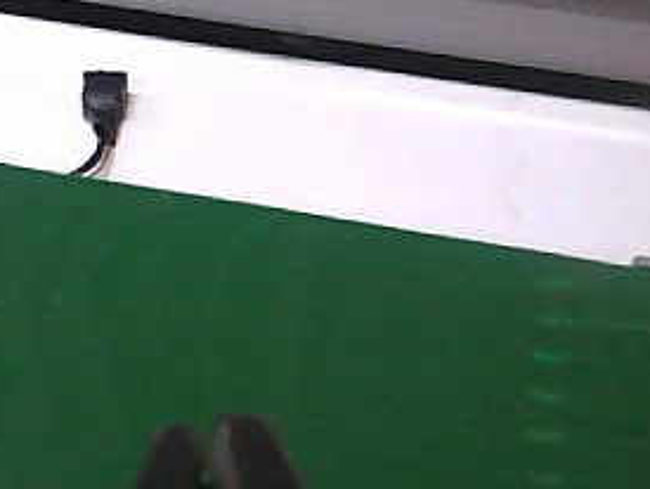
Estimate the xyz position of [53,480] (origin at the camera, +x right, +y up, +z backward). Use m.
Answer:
(-0.077, -0.067, -0.329)

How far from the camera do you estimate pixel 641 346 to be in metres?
0.375

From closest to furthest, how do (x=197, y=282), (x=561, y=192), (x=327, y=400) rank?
1. (x=327, y=400)
2. (x=197, y=282)
3. (x=561, y=192)

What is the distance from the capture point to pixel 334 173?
52.1 centimetres

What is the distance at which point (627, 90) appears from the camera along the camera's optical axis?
565 millimetres

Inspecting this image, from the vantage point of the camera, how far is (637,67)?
0.555 meters

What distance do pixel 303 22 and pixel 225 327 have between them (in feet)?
0.802

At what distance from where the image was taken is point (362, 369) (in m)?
0.362

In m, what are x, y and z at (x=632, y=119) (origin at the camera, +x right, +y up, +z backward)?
(0.141, 0.058, -0.555)

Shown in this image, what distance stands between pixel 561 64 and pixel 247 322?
25.8 cm

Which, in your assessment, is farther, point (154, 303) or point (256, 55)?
point (256, 55)

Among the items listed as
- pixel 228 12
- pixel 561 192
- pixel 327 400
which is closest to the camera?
pixel 327 400

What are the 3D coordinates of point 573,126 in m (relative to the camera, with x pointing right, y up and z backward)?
(0.114, 0.055, -0.551)

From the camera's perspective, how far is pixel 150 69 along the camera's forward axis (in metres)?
0.566

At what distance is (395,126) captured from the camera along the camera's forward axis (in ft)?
1.788

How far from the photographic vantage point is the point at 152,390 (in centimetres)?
35.2

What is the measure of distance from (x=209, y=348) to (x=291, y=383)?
2.9 cm

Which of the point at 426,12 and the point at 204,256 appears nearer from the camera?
the point at 204,256

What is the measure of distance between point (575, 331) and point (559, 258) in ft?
0.100

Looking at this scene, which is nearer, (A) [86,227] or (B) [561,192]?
(A) [86,227]

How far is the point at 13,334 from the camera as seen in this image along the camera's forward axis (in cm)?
36.3

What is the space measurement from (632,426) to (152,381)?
142 millimetres
